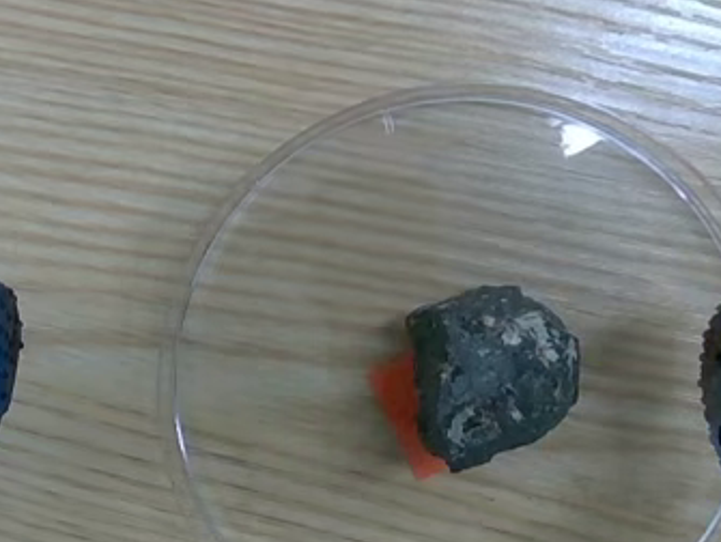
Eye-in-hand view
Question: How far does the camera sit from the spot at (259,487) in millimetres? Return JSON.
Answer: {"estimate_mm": 135}

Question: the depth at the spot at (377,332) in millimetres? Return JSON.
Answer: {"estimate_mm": 135}

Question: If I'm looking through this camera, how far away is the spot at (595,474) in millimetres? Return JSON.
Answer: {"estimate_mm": 137}

